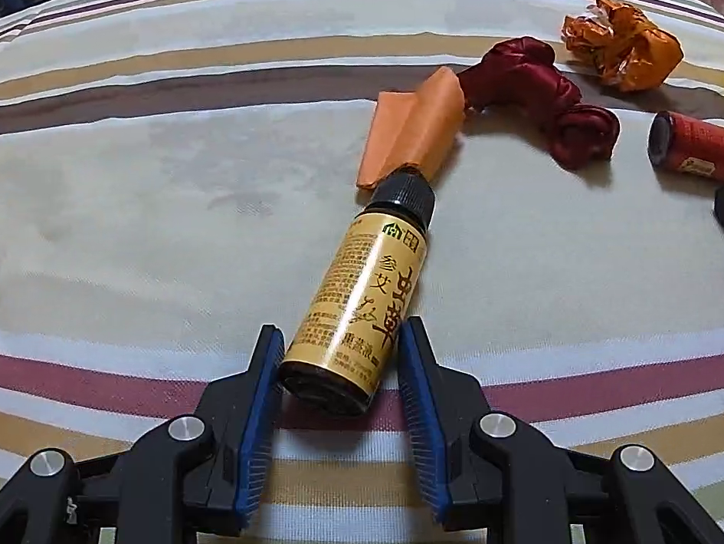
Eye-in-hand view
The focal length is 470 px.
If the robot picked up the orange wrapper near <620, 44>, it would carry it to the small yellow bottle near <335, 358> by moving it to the left in the frame.
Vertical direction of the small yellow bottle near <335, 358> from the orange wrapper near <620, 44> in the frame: down
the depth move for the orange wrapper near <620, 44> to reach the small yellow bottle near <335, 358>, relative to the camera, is closer
